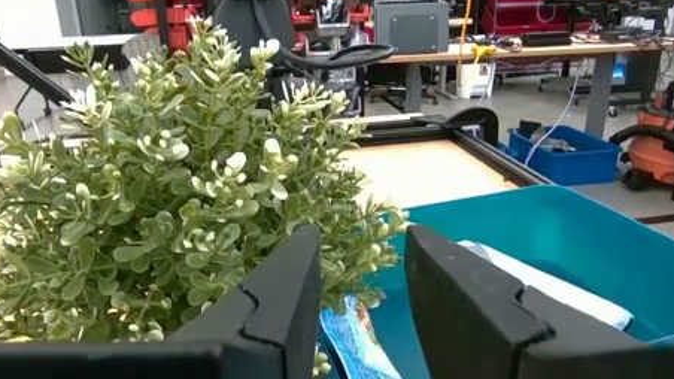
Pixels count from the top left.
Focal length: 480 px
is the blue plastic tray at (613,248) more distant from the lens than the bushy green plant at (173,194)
Yes
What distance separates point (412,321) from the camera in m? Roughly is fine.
0.38 m
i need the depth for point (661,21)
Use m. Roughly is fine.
2.91 m
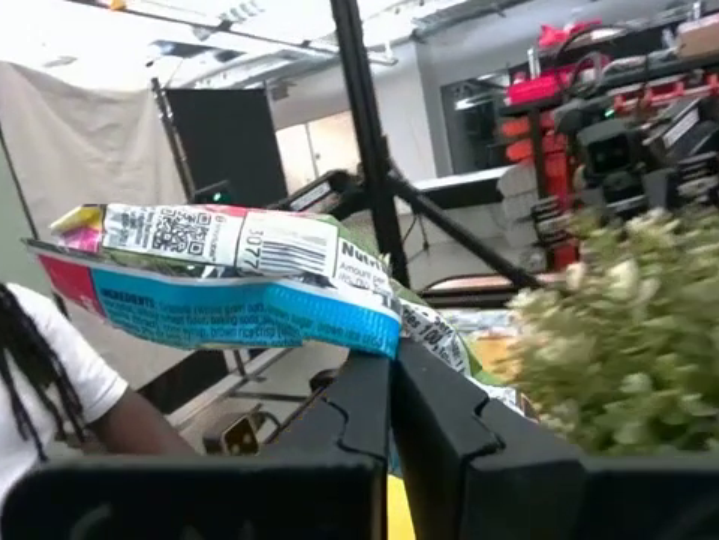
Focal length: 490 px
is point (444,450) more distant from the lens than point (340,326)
No
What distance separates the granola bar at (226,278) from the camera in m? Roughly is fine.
0.09 m
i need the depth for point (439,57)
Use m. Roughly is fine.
4.43 m
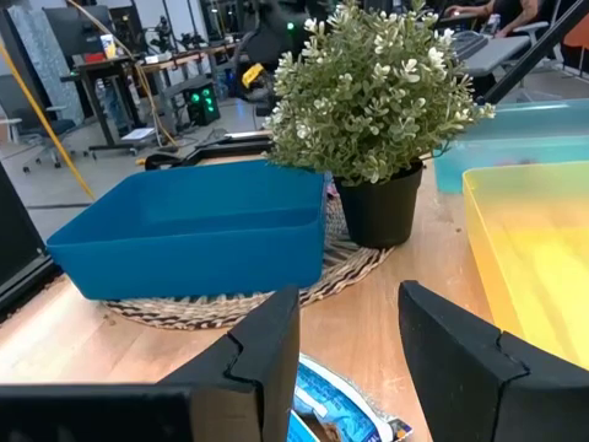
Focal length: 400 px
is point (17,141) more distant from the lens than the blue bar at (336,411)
Yes
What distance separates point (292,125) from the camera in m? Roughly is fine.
0.33 m
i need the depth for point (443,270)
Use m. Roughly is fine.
0.36 m
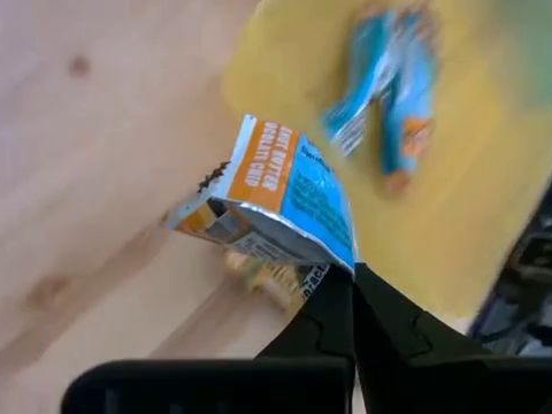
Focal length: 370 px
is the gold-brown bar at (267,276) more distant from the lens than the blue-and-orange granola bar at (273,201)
Yes
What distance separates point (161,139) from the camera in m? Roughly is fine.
0.19 m
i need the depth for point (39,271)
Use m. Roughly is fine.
0.16 m
